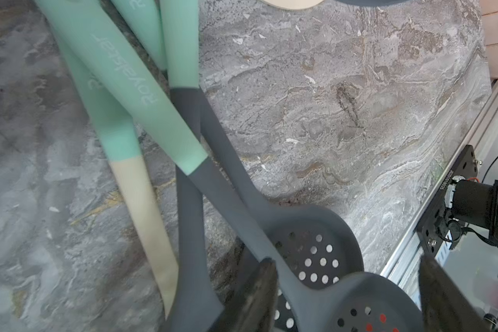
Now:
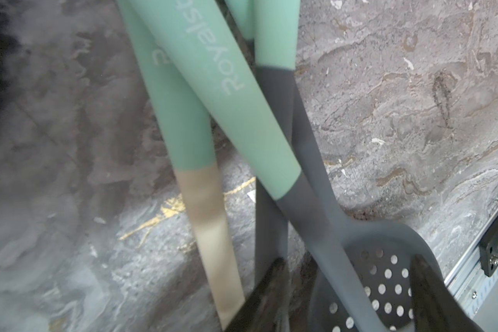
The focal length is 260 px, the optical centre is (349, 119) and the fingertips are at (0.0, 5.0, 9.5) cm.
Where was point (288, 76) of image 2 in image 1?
[195, 93]
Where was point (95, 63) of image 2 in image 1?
[49, 94]
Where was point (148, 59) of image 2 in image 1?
[85, 87]
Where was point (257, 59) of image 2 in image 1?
[170, 82]
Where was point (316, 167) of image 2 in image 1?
[232, 161]
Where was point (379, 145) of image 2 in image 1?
[294, 144]
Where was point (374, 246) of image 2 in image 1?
[299, 228]
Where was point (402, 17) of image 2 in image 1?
[297, 45]
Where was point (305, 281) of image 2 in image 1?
[240, 261]
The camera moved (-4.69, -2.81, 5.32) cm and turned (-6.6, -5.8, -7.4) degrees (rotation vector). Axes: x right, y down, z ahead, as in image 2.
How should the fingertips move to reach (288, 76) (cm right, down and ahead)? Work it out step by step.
In image 1: (195, 93)
Lens distortion: small
With the camera's turn undone = (195, 93) rotated by (6.6, 5.8, 7.4) degrees = (232, 47)
Disparity in x = 232 - 288 = -56 px
Pixels from centre = 232 - 349 = -117 px
Depth = (focal length · move right - pixels from centre · move ahead) / disparity = (260 · (-4.69) - (-117) · 5.32) / (-56) = (-1219.4 - (-622.44)) / (-56) = -596.96 / (-56) = 10.7 cm
Right of the camera = (x - centre x) · depth / focal length = (288 - 349) · 10.7 / 260 = -2.5 cm
Down from the camera = (y - centre y) · depth / focal length = (76 - 119) · 10.7 / 260 = -1.8 cm
From the fingertips = (right, down, depth) - fingertips = (-2.5, -1.8, 10.7) - (0.0, 5.0, 9.5) = (-2.5, -6.8, 1.2) cm
If I closed now, would that point be between the fingertips? no
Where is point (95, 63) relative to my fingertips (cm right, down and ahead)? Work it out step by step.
In image 1: (49, 94)
Lens distortion: small
With the camera's turn undone = (49, 94) rotated by (6.6, 5.8, 7.4) degrees = (105, 33)
Disparity in y = 33 - 63 = -30 px
Pixels from centre = 33 - 119 = -86 px
Depth = (focal length · move down - pixels from centre · move ahead) / disparity = (260 · (-2.81) - (-86) · 5.32) / (-30) = (-730.6 - (-457.52)) / (-30) = -273.08 / (-30) = 9.1 cm
Right of the camera = (x - centre x) · depth / focal length = (95 - 349) · 9.1 / 260 = -8.9 cm
Down from the camera = (y - centre y) · depth / focal length = (63 - 119) · 9.1 / 260 = -2.0 cm
From the fingertips = (right, down, depth) - fingertips = (-8.9, -2.0, 9.1) - (0.0, 5.0, 9.5) = (-8.9, -7.0, -0.4) cm
If I closed now, would that point be between the fingertips? no
